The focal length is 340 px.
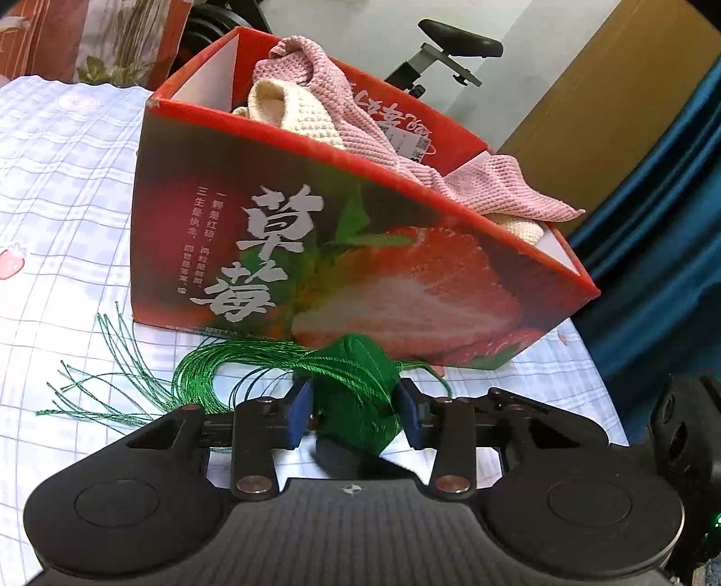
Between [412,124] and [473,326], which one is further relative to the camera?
[412,124]

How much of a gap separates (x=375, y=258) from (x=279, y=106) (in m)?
0.089

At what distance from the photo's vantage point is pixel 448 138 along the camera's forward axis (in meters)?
0.332

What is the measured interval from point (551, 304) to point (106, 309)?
0.942 ft

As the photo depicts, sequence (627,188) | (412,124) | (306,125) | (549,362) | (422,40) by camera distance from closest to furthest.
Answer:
(306,125) < (412,124) < (549,362) < (627,188) < (422,40)

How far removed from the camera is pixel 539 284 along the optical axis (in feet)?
0.620

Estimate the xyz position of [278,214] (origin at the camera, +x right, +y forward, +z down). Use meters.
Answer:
(-0.029, 0.122, -0.034)

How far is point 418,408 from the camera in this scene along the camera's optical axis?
108mm

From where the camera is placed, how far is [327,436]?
0.152 metres

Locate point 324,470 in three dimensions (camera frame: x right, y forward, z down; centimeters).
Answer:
(-1.5, 15.5, 8.2)

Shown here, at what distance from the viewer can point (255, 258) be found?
0.451ft

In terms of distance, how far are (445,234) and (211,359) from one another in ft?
0.431

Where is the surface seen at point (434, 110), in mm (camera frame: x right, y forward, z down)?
(84, 305, -205)

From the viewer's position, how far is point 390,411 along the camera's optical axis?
14.2 centimetres

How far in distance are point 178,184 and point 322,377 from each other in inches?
4.00

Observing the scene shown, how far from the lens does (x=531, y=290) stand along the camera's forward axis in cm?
19.2

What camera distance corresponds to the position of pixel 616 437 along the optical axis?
36.3 cm

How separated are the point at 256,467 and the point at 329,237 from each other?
0.094 m

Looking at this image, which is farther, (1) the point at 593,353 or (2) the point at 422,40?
(2) the point at 422,40

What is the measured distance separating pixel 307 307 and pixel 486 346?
15.1cm

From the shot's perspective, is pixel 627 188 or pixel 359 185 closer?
pixel 359 185

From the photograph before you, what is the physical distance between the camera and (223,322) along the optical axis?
0.556 feet

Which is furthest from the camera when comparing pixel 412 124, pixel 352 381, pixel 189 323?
pixel 412 124
